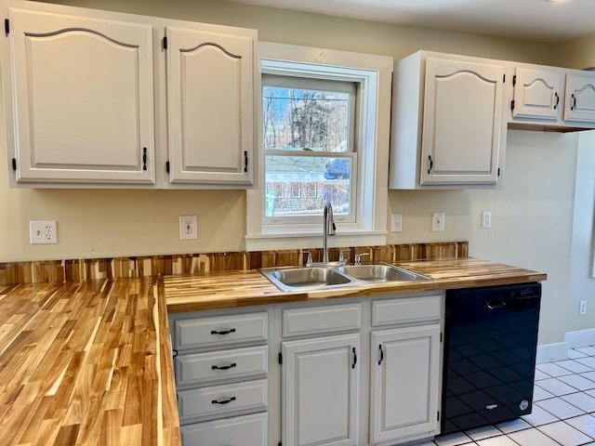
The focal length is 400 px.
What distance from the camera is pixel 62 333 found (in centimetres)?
126

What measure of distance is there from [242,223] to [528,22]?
2158mm

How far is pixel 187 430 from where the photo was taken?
1.71 metres

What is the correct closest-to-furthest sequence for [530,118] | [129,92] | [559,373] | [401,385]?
1. [129,92]
2. [401,385]
3. [530,118]
4. [559,373]

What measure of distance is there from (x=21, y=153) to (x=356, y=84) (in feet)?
6.11

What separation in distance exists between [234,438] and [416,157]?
1708 millimetres

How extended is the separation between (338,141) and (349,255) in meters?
0.74

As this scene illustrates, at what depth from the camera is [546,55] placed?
2898 mm

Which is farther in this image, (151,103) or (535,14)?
(535,14)

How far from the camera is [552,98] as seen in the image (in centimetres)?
248

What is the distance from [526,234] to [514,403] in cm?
125

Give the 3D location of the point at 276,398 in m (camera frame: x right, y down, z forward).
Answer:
(-0.10, 0.81, 1.85)

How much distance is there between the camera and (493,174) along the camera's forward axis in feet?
7.89

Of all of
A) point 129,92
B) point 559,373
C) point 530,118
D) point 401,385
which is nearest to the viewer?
point 129,92

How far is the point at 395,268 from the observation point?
2.37 metres

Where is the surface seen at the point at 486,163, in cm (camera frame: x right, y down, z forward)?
(112, -35, 238)

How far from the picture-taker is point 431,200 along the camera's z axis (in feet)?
8.85

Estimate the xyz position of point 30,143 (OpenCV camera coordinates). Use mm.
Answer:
(-1101, -328, 1655)

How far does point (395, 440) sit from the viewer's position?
6.95 feet

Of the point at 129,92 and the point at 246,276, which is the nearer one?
the point at 129,92

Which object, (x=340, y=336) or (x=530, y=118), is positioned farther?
(x=530, y=118)

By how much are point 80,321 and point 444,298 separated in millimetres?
1675

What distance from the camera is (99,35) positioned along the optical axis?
170 centimetres
